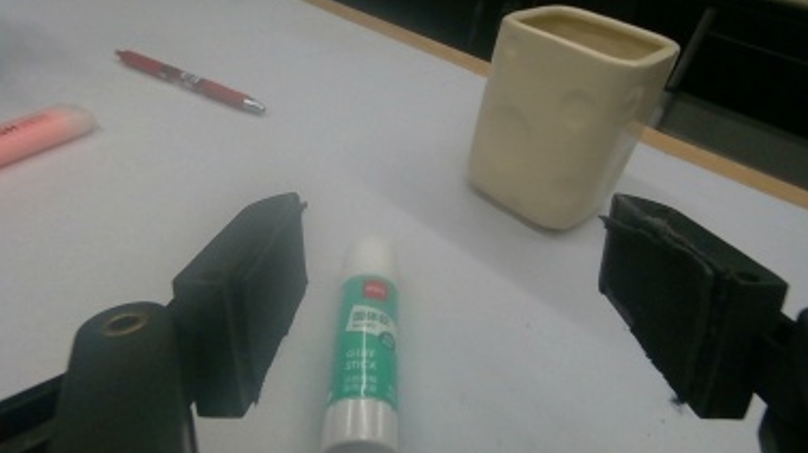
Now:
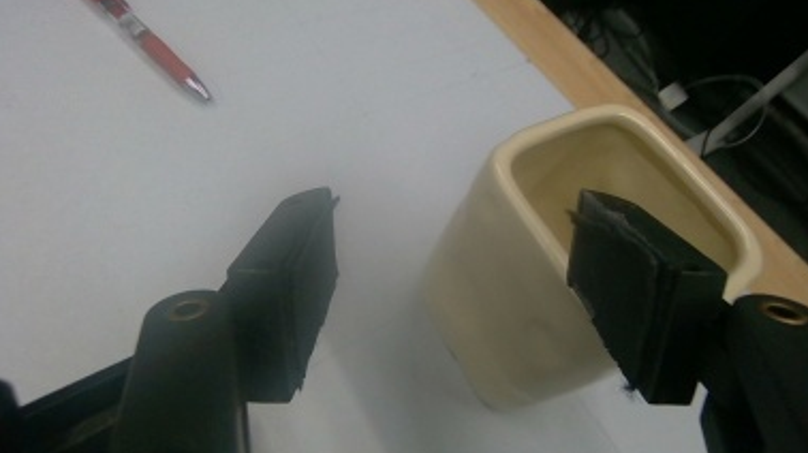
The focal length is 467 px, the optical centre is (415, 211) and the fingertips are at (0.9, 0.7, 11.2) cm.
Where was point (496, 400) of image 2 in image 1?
[561, 223]
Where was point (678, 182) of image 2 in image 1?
[619, 35]
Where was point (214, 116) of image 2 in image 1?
[269, 121]
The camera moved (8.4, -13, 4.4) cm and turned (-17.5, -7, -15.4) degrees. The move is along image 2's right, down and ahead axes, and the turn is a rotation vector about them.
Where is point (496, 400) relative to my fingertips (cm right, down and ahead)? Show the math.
Match in image 1: (561, 223)
Lens distortion: small
Corrected for the turn = (561, 223) rotated by (17.5, 7, 15.4) degrees = (642, 126)
Disparity in y = 126 − 400 = -274 px
Pixels from centre = 126 − 211 = -85 px
Depth = (focal length × move down − pixels from centre × move ahead) / disparity = (467 × (-13) − (-85) × 4.4) / (-274) = (-6071 − (-374)) / (-274) = -5697 / (-274) = 20.8 cm
Right of the camera = (x − centre x) × depth / focal length = (496 − 415) × 20.8 / 467 = 3.6 cm
Down from the camera = (y − centre y) × depth / focal length = (400 − 211) × 20.8 / 467 = 8.4 cm
From the fingertips = (right, down, depth) − fingertips = (3.6, 8.4, 20.8) − (0.9, 0.7, 11.2) = (2.7, 7.7, 9.6) cm
Between the fingers? no
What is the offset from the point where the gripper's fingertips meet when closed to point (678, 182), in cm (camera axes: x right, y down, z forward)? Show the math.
Match in image 1: (619, 35)
Lens distortion: small
Corrected for the turn = (619, 35) rotated by (17.5, 7, 15.4) degrees = (808, -85)
Disparity in y = -85 − 182 = -267 px
Pixels from centre = -85 − 211 = -296 px
Depth = (focal length × move down − pixels from centre × move ahead) / disparity = (467 × (-13) − (-296) × 4.4) / (-267) = (-6071 − (-1302.4)) / (-267) = -4768.6 / (-267) = 17.9 cm
Right of the camera = (x − centre x) × depth / focal length = (678 − 415) × 17.9 / 467 = 10.1 cm
Down from the camera = (y − centre y) × depth / focal length = (182 − 211) × 17.9 / 467 = -1.1 cm
From the fingertips = (right, down, depth) − fingertips = (10.1, -1.1, 17.9) − (0.9, 0.7, 11.2) = (9.2, -1.8, 6.7) cm
Between the fingers? no
